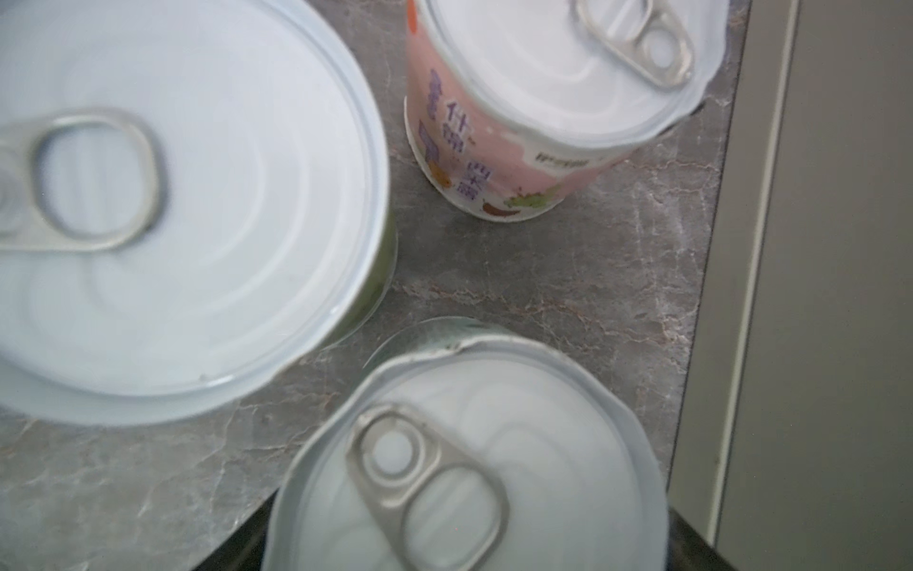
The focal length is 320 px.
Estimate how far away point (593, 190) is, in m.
0.135
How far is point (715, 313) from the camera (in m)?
0.135
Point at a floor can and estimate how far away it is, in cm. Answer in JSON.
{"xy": [480, 460], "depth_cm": 5.9}
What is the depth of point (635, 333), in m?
0.135
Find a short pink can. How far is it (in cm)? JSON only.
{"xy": [547, 86], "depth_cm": 6.9}
